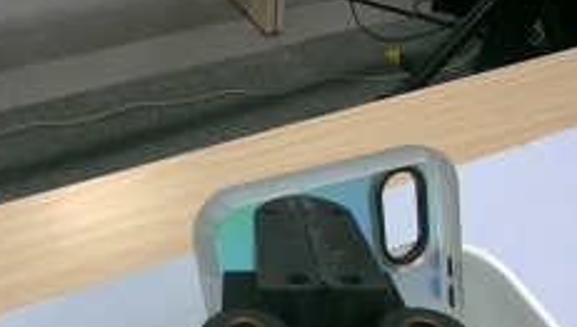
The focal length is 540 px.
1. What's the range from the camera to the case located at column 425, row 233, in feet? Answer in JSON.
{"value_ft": 0.5}
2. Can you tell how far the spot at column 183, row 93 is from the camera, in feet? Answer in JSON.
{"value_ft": 5.0}
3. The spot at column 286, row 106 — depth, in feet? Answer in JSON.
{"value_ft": 4.9}
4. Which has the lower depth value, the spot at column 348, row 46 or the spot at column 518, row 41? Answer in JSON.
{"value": "spot at column 518, row 41"}
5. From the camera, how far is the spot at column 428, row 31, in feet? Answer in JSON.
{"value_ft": 6.0}
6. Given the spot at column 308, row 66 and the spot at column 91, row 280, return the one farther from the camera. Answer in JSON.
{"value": "spot at column 308, row 66"}
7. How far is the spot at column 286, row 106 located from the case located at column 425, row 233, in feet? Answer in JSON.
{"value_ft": 4.4}
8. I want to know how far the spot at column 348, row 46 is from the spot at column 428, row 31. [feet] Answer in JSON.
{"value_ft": 0.9}
